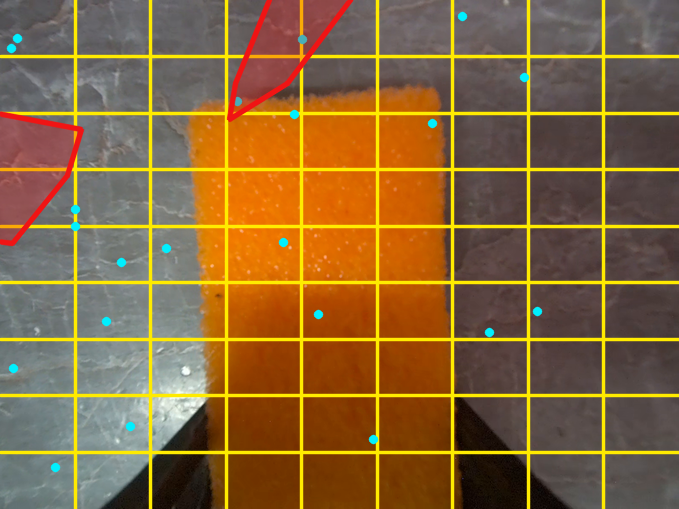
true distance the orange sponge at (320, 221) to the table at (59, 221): 9.4 cm
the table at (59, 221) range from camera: 9.5 cm
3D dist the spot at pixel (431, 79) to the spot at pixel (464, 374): 9.4 cm
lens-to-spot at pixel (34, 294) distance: 9.5 cm
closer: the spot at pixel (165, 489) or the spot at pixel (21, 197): the spot at pixel (165, 489)
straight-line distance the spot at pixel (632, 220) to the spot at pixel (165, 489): 15.1 cm
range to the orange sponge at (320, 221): 7.4 cm
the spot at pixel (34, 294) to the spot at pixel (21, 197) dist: 3.2 cm
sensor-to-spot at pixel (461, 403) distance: 8.8 cm
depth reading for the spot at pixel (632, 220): 9.8 cm
